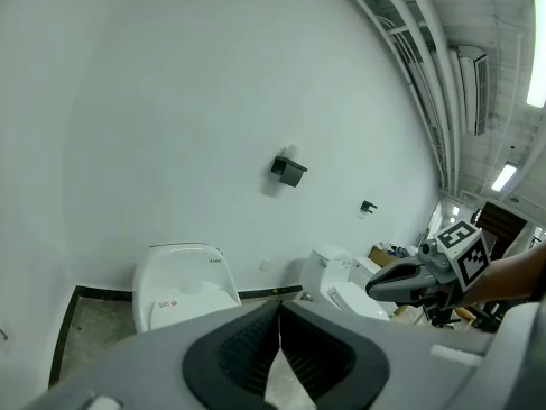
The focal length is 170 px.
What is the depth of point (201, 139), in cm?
73.3
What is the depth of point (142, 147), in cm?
61.0
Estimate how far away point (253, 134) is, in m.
0.850
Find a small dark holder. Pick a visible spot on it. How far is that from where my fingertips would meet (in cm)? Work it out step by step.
Where the fingertips would meet: pixel (289, 296), depth ≈ 11.0 cm
Small dark holder: pixel (287, 170), depth ≈ 92.5 cm
Ahead = object depth − fingertip depth = 92.5 − 11.0 = 81.5 cm
Right of the fingertips ≈ 4.6 cm
Down from the fingertips ≈ -32.3 cm
Total distance = √(ahead² + right² + down²) = √(81.5² + 4.6² + (-32.3)²) = 87.8 cm
